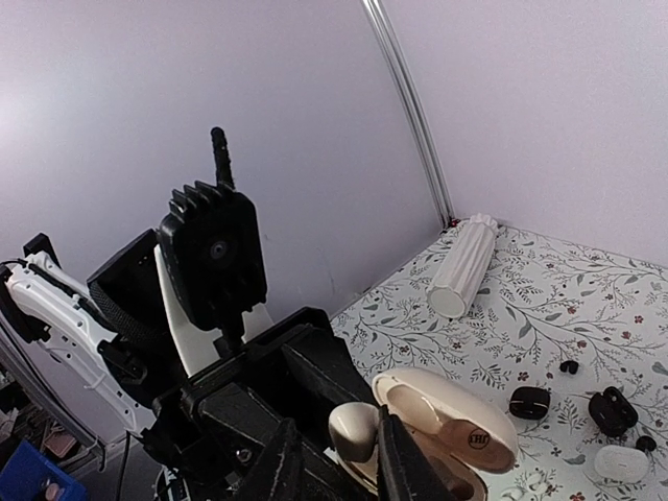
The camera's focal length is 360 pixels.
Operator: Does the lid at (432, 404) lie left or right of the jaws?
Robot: right
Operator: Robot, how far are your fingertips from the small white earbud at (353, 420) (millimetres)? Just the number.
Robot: 9
